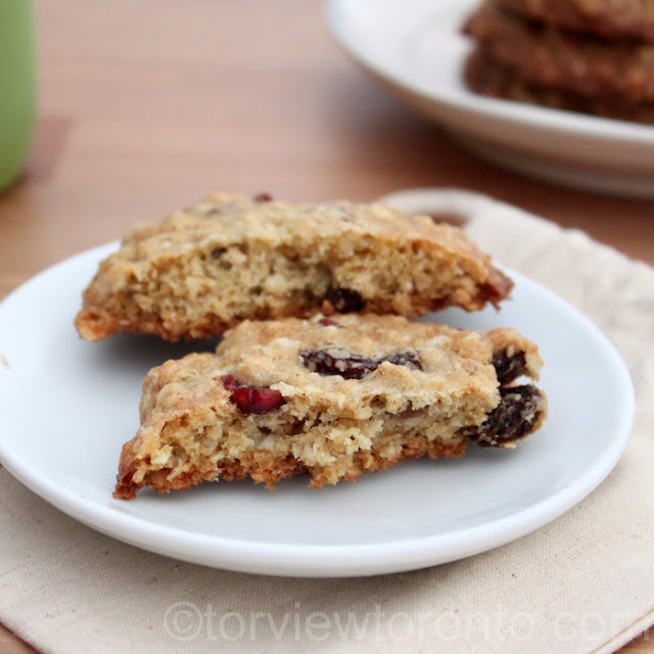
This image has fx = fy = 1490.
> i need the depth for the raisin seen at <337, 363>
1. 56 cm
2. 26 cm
2
